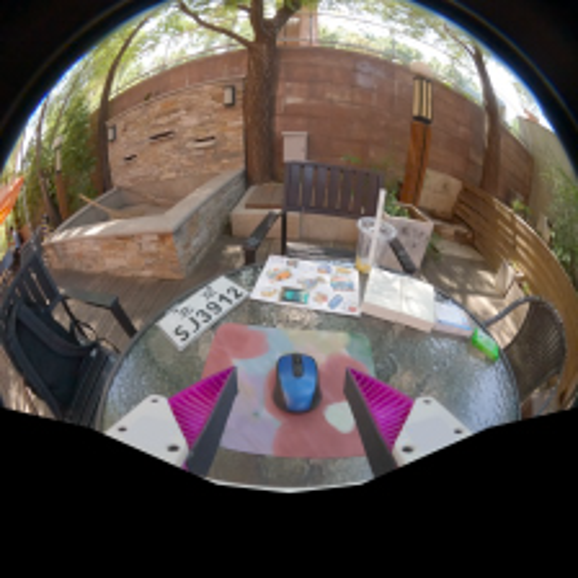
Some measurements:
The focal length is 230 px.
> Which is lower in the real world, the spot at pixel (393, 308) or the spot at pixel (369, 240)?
spot at pixel (393, 308)
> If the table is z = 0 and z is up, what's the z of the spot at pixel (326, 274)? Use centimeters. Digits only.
0.0
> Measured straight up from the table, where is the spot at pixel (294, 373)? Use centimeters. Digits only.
3.4
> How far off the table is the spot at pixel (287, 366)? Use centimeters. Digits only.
2.9
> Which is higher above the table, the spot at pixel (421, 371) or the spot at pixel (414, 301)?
spot at pixel (414, 301)
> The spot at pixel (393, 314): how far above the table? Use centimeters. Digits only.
1.6
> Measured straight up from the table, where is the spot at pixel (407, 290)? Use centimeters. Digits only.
2.6
